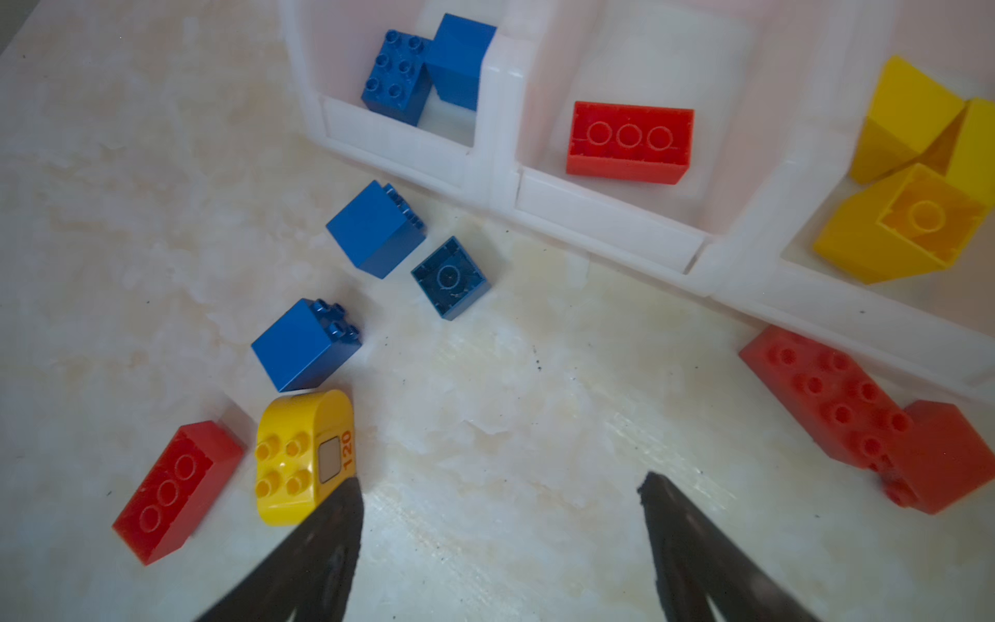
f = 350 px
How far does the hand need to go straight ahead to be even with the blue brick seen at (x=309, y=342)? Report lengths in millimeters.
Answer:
99 millimeters.
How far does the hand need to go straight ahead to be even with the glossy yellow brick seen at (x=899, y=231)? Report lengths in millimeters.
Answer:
92 millimeters.
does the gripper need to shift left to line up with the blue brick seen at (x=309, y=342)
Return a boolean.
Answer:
True
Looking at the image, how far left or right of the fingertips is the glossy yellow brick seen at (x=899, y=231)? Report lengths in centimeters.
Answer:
Right 17.9 centimeters.
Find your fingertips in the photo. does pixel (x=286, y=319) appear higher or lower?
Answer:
Higher.
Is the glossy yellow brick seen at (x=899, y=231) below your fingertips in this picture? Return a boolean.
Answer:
False.
